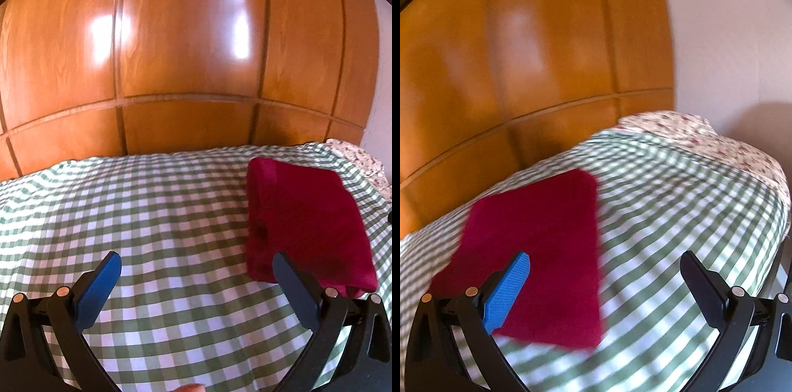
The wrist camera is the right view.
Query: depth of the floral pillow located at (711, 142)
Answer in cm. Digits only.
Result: 52.0
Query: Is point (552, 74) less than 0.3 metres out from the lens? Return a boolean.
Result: false
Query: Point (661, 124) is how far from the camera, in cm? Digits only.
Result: 58.5
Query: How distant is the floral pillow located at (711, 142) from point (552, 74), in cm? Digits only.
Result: 54.4
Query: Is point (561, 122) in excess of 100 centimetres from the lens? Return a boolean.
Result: false
